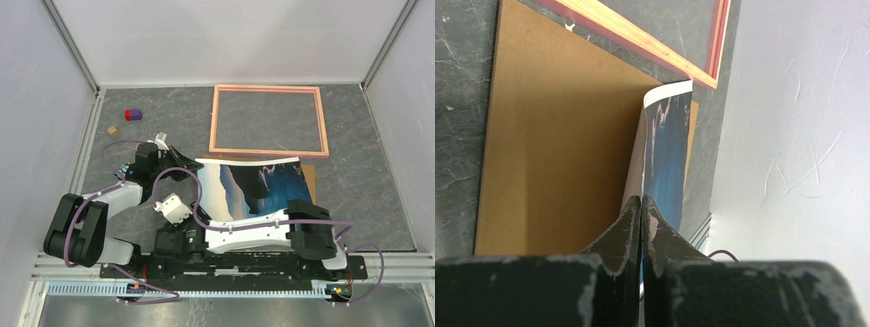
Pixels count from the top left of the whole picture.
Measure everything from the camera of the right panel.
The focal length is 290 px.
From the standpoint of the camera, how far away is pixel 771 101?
0.75 meters

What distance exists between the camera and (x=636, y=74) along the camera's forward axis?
0.30m

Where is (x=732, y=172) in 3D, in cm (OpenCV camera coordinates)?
(22.1, 2.5, 82.0)

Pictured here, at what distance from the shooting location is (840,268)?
2.458 ft

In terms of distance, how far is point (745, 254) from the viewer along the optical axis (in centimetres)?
84.7

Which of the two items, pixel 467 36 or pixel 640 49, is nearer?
pixel 467 36

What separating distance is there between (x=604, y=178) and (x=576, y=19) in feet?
0.47

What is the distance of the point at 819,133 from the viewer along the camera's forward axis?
0.72m

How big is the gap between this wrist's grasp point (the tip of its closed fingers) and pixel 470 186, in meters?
0.10

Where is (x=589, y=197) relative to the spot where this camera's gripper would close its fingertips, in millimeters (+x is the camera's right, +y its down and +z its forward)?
(-53, 13, 122)

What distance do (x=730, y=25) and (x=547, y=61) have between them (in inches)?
22.88

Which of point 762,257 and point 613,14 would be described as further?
point 762,257

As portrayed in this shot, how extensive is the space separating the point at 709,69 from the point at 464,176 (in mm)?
471

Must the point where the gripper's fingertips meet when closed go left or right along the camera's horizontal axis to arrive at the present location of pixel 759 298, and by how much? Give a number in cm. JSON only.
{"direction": "right", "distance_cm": 1.7}

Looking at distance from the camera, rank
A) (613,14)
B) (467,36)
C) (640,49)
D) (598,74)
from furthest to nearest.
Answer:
(640,49) → (598,74) → (613,14) → (467,36)

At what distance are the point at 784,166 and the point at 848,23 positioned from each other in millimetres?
350

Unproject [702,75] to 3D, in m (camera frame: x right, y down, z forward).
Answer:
(0.078, -0.138, 0.465)

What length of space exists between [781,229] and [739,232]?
0.11 meters

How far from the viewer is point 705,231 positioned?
2.725ft

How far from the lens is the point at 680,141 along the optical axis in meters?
0.47

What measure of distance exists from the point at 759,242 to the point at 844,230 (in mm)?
204

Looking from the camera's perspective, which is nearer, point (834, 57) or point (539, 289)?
point (539, 289)

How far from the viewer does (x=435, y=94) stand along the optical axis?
0.14m

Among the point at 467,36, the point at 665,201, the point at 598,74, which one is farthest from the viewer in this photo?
the point at 665,201

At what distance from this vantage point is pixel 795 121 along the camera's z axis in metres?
0.74

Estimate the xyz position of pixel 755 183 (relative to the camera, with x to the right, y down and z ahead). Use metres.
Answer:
(0.278, 0.052, 0.800)

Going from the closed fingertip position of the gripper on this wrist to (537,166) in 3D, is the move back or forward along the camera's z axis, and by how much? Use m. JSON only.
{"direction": "forward", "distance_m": 0.056}
